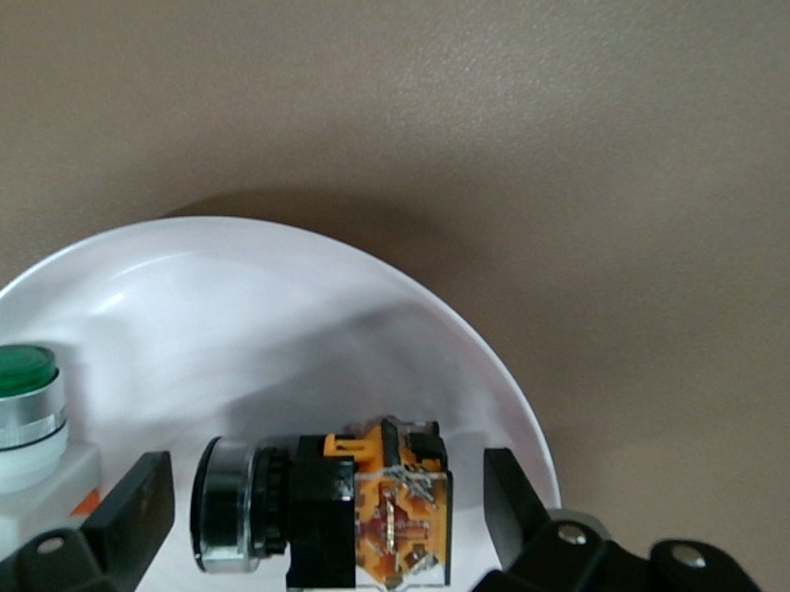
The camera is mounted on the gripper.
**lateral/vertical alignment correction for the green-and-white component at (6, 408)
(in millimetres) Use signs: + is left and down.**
82, -26

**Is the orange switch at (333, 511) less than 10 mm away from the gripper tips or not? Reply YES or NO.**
NO

